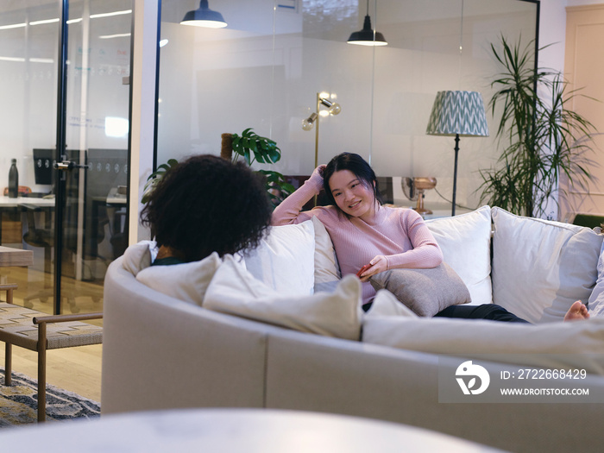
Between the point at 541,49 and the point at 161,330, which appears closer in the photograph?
the point at 161,330

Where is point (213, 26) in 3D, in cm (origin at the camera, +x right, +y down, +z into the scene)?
(-54, -121, 434)

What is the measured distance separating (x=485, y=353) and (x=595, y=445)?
0.23 m

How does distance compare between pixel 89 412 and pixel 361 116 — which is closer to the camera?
pixel 89 412

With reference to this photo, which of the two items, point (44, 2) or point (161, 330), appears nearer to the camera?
point (161, 330)

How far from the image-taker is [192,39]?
4.34 meters

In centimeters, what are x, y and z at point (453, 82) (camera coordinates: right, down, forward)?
(117, -111, 552)

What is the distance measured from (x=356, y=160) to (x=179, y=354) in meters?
1.52

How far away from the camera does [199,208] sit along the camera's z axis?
1839 mm

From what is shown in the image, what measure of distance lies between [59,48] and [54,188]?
0.94 meters

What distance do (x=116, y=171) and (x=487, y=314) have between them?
112 inches

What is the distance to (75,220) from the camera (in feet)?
15.8

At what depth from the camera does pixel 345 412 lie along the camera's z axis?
125cm

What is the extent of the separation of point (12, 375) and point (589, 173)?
4.83m

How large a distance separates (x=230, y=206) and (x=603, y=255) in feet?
6.00

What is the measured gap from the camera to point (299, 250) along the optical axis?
2.65 meters

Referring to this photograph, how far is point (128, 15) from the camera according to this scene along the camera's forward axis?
4.46m

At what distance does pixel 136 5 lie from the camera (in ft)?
13.9

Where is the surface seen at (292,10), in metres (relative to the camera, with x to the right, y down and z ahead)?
(-0.06, -1.39, 4.63)

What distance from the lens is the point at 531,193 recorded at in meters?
5.78

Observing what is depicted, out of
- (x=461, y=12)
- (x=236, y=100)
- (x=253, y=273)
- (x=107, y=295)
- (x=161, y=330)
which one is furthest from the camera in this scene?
(x=461, y=12)

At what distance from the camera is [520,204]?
5699 millimetres

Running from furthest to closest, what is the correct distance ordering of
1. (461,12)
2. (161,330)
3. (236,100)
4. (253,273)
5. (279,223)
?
(461,12)
(236,100)
(279,223)
(253,273)
(161,330)
